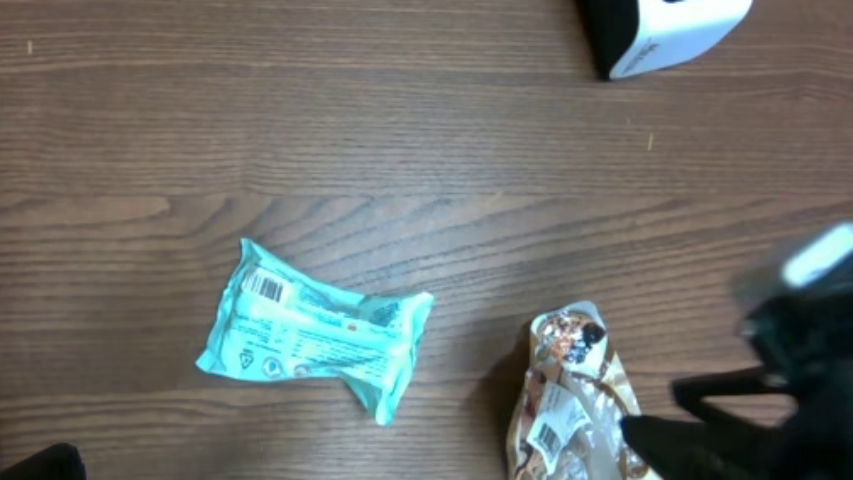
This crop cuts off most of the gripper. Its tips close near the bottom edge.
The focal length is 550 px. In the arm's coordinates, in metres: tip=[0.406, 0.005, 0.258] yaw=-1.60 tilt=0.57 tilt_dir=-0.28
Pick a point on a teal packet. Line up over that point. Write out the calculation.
Teal packet: pixel (300, 328)
Where the gripper would land: (302, 376)
Offset right in the image ≈ -0.002 m
Offset up in the image ≈ 0.029 m
Image right, in the arm's axes = (cos(yaw), sin(yaw)) = (cos(-1.60), sin(-1.60)) = (-0.029, -1.000)
Image up, in the arm's axes = (-sin(yaw), cos(yaw)) = (1.000, -0.029)
Move = offset right × image right + offset up × image up = -0.002 × (-0.029, -1.000) + 0.029 × (1.000, -0.029) = (0.029, 0.001) m
Target = tip + move = (0.406, 0.005) + (0.029, 0.001) = (0.435, 0.006) m
Distance to move = √(0.029² + 0.001²) = 0.029 m
Lined up to begin with (within 0.02 m)? 0.029 ≥ 0.02, so no
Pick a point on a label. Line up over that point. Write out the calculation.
Label: pixel (562, 416)
Where the gripper would land: (302, 376)
Offset right in the image ≈ 0.163 m
Offset up in the image ≈ -0.024 m
Image right, in the arm's axes = (cos(yaw), sin(yaw)) = (cos(-1.60), sin(-1.60)) = (-0.029, -1.000)
Image up, in the arm's axes = (-sin(yaw), cos(yaw)) = (1.000, -0.029)
Move = offset right × image right + offset up × image up = 0.163 × (-0.029, -1.000) + (-0.024) × (1.000, -0.029) = (-0.029, -0.162) m
Target = tip + move = (0.406, 0.005) + (-0.029, -0.162) = (0.377, -0.157) m
Distance to move = √((-0.029)² + (-0.162)²) = 0.165 m
Lined up to begin with (within 0.02 m)? 0.165 ≥ 0.02, so no
